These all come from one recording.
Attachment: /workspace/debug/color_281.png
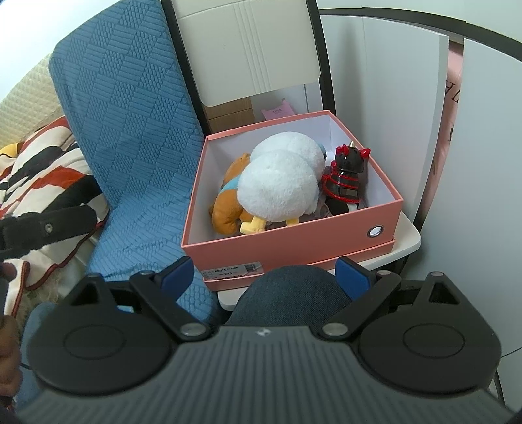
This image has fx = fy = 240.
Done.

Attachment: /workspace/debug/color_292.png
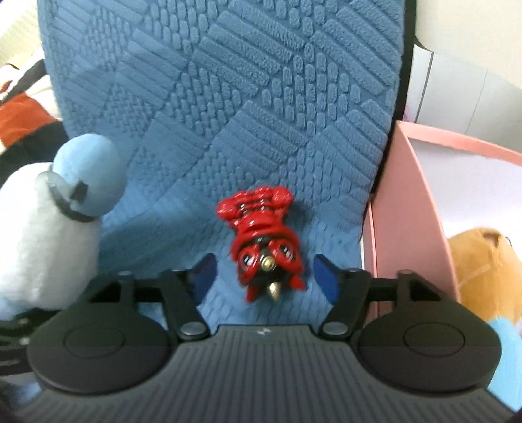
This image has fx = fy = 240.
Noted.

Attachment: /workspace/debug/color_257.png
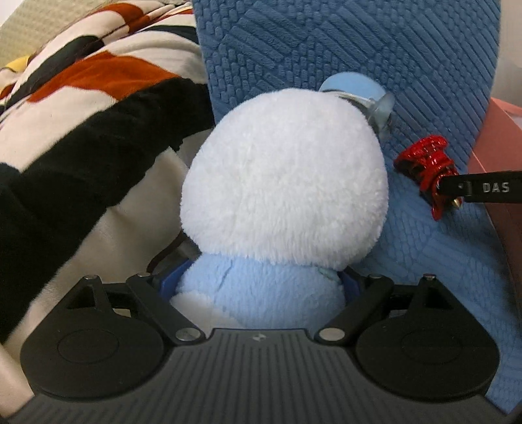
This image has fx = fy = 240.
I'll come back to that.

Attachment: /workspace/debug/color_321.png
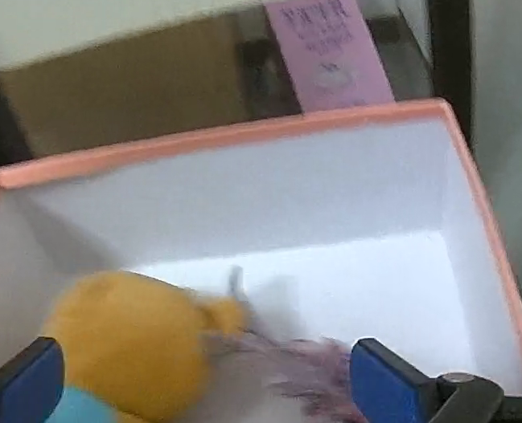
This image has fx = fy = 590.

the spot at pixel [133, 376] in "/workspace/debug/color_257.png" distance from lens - 1.7 in.
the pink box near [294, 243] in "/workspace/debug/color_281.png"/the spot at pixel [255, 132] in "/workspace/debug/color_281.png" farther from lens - The spot at pixel [255, 132] in "/workspace/debug/color_281.png".
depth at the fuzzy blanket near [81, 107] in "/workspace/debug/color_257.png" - 6.9 in.
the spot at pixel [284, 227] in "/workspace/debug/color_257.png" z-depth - 4.3 in.
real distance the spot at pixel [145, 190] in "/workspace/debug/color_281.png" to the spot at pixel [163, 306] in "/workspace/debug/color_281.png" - 25.6 in.
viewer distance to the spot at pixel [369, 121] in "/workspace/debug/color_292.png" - 5.9 in.
